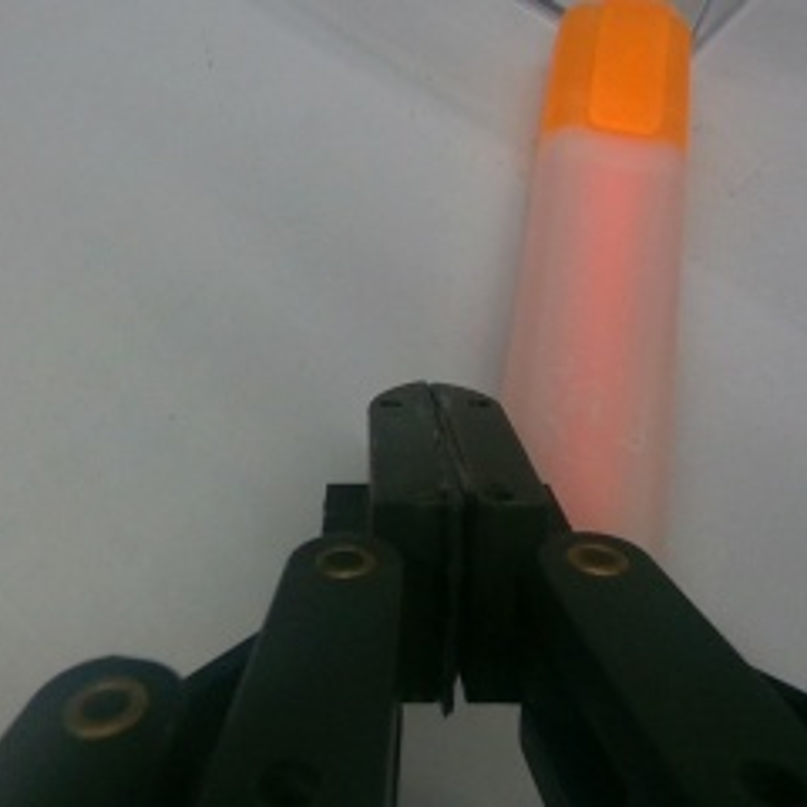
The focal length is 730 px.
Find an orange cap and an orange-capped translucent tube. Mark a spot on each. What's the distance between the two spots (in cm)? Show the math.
Orange cap: pixel (617, 92), depth ~ 13.0 cm
Orange-capped translucent tube: pixel (596, 297), depth ~ 12.1 cm
Gap in the image plane ~ 3.8 cm
Depth gap = 13.0 - 12.1 = 0.9 cm
Straight-line distance = sqrt(gap in the image plane**2 + depth gap**2) = sqrt(3.8**2 + 0.9**2) = 3.9 cm
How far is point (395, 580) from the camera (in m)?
0.067
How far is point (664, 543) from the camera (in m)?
0.114
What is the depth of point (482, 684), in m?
0.076
